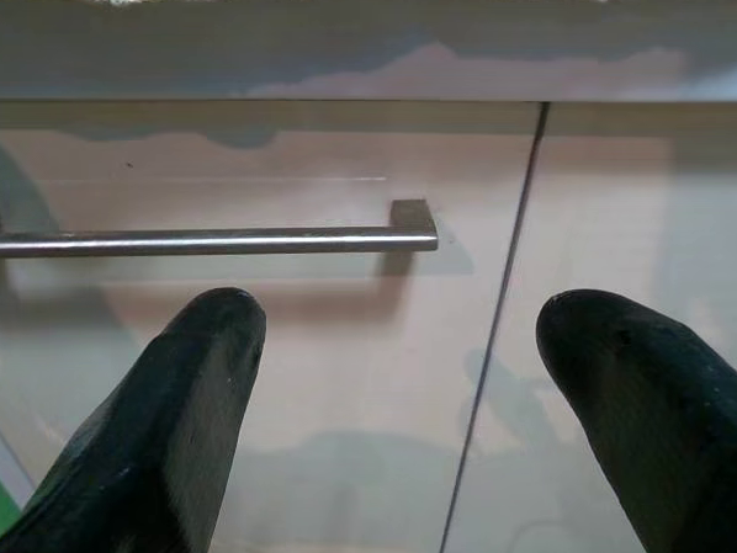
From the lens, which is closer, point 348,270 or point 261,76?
point 261,76

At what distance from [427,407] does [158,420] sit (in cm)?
24.7

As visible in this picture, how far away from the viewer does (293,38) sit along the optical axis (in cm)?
14.2

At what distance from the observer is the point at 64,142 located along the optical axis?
0.606 feet

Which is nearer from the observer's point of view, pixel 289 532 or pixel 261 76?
pixel 261 76

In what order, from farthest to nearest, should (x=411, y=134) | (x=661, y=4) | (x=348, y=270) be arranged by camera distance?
(x=348, y=270) > (x=411, y=134) > (x=661, y=4)

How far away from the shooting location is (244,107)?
17.9 cm

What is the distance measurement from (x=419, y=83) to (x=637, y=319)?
4.23 inches

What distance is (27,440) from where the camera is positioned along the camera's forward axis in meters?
0.30

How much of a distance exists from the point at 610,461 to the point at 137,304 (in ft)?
0.71

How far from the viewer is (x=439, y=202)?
0.21 meters

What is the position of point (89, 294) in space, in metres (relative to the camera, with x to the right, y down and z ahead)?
(-0.132, 0.009, 0.233)

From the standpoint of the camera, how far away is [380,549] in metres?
0.39

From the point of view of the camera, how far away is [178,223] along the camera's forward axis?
209mm

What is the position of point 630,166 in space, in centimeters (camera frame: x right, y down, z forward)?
(10.8, -4.5, 20.4)

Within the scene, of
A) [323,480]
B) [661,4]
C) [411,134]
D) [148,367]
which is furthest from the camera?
[323,480]

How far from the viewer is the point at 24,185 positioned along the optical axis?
198 mm

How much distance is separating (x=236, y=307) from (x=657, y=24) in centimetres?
14.7

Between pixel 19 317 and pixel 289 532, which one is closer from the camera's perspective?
pixel 19 317

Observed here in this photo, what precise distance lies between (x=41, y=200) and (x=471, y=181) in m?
0.18

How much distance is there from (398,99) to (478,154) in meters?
0.05

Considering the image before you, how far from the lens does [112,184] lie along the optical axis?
197 millimetres

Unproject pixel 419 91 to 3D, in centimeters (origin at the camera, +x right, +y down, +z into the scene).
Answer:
(1.6, -6.0, 16.0)
